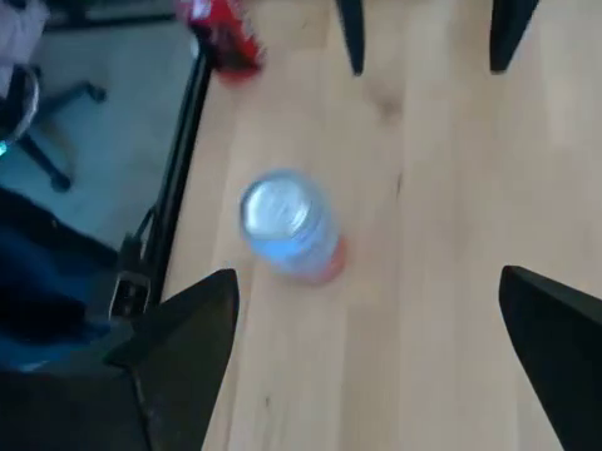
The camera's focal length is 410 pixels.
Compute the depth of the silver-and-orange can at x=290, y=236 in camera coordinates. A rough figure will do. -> 28cm
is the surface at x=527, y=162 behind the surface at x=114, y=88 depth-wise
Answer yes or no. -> no
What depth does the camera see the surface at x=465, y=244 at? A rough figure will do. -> 36cm
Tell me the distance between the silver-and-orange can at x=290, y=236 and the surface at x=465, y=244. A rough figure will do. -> 18cm
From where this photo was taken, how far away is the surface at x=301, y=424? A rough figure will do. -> 35cm
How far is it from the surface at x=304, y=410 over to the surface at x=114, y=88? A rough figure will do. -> 172cm
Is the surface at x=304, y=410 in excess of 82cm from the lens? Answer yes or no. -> no
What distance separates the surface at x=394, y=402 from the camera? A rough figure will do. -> 33cm
